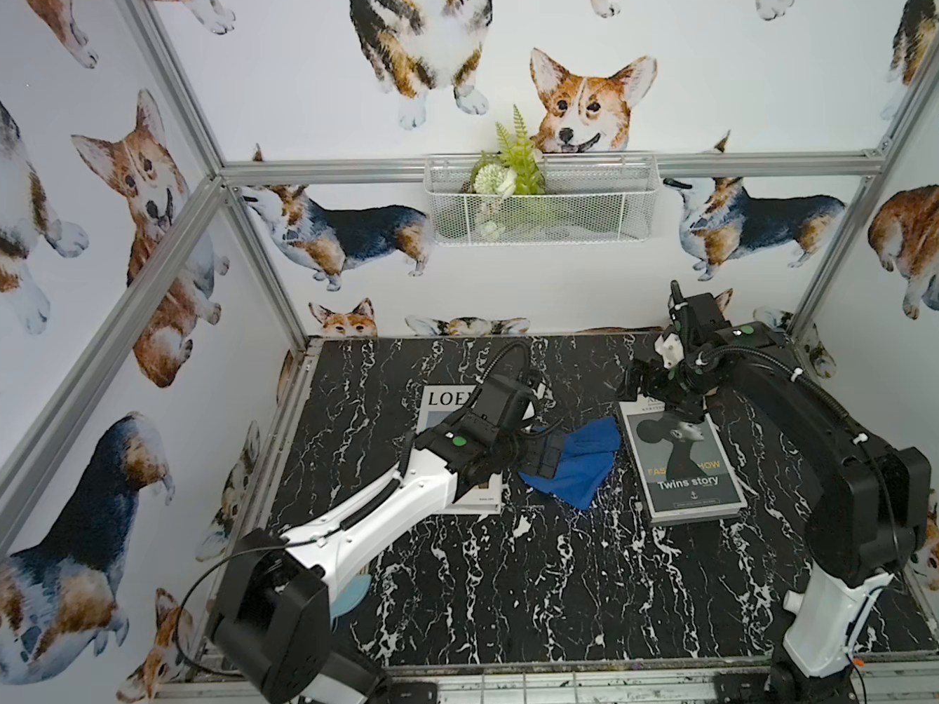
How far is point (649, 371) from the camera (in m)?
0.80
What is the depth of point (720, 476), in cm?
95.7
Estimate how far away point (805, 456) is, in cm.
56.0
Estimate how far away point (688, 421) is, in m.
0.83
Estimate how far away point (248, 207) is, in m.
1.00
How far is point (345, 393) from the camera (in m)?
1.15
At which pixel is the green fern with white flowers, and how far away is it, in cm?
(515, 170), 83.3 cm
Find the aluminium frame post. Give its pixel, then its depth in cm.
(879, 160), 93.6 cm
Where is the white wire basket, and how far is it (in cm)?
(615, 196), 85.6 cm
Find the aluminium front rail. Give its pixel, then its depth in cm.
(930, 698), 77.6 cm
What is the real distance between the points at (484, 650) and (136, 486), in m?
0.56
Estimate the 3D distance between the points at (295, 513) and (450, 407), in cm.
34.5
